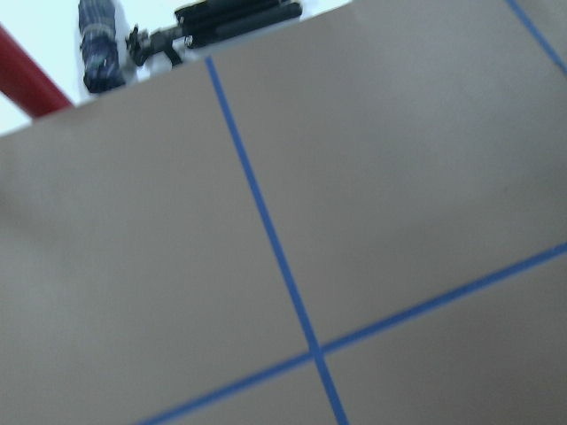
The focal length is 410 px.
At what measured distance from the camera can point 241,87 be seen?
538 mm

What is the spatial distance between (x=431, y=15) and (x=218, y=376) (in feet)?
1.705

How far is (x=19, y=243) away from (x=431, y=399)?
19.55 inches

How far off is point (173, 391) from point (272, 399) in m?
0.103

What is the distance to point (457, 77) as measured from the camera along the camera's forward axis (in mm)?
513

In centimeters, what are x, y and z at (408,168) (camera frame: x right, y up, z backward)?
(14.6, 5.4, -48.3)

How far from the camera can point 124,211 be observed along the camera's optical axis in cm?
50.2

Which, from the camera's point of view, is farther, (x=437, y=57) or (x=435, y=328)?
(x=437, y=57)

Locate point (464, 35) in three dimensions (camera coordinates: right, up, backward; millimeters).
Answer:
(233, 232, -531)

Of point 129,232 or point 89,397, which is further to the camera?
point 129,232

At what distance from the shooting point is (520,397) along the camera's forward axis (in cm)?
38.8

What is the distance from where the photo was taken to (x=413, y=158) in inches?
19.14

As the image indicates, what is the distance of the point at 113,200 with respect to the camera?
20.00 inches

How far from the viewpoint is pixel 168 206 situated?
498 mm

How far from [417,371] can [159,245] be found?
31.2 centimetres

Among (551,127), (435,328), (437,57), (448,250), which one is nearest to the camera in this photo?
(435,328)

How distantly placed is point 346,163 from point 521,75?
243 millimetres

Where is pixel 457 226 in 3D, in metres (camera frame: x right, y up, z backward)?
(0.191, -0.012, -0.453)

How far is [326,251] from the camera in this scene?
459 mm

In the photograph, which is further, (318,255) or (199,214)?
(199,214)

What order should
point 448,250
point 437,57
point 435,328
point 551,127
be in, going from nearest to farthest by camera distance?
1. point 435,328
2. point 448,250
3. point 551,127
4. point 437,57

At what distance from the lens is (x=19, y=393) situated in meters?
0.437

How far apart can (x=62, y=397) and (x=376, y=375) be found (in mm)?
327
